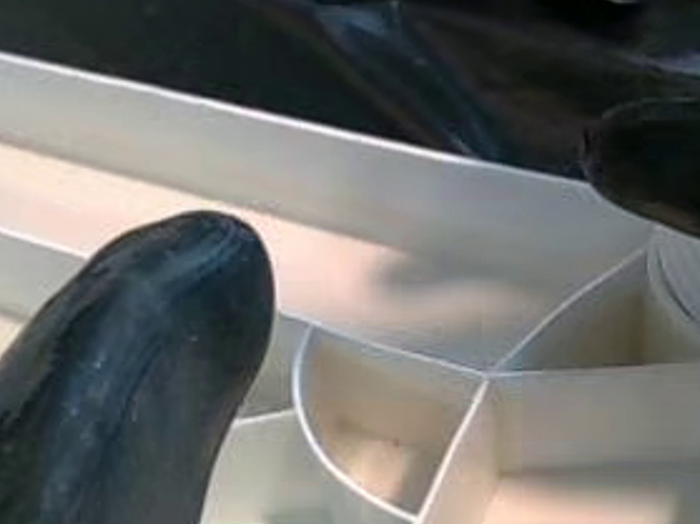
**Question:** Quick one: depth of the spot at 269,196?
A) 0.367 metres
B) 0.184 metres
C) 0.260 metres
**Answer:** C

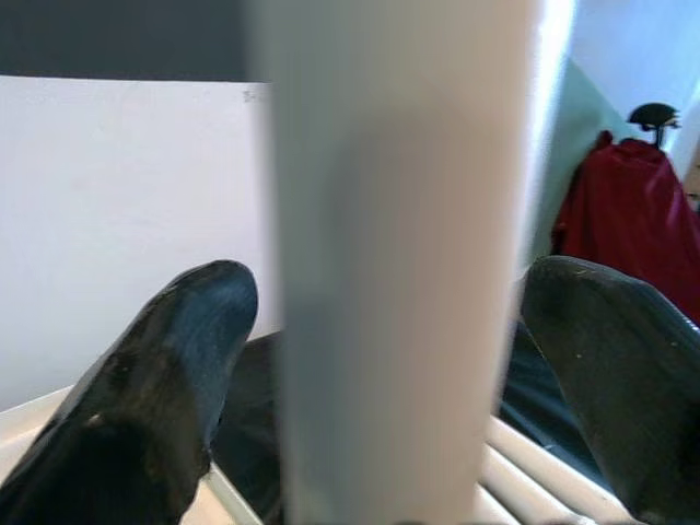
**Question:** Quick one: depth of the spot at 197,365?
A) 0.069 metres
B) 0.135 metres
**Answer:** A

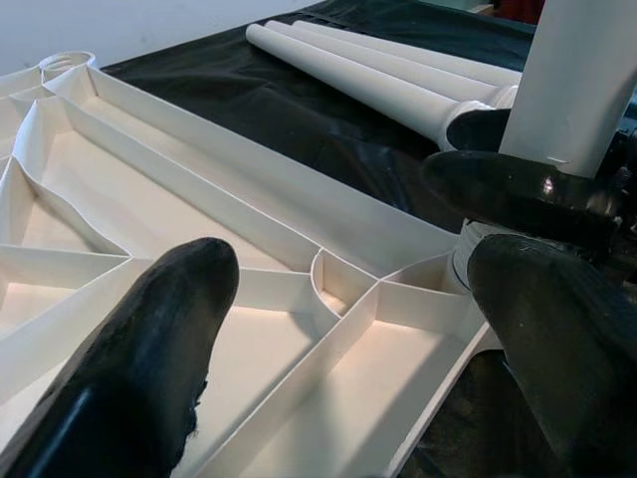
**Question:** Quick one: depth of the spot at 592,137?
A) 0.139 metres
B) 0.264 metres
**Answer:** A

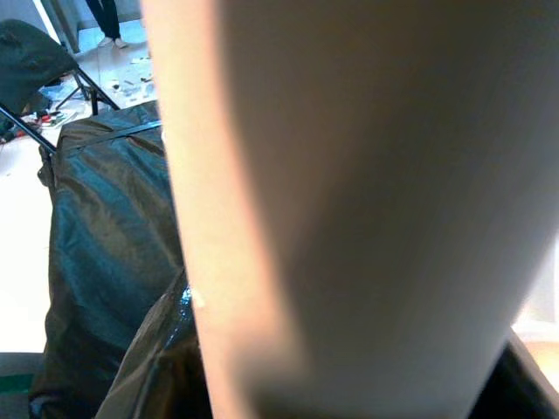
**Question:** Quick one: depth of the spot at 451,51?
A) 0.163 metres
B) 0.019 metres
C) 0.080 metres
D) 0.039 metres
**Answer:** D

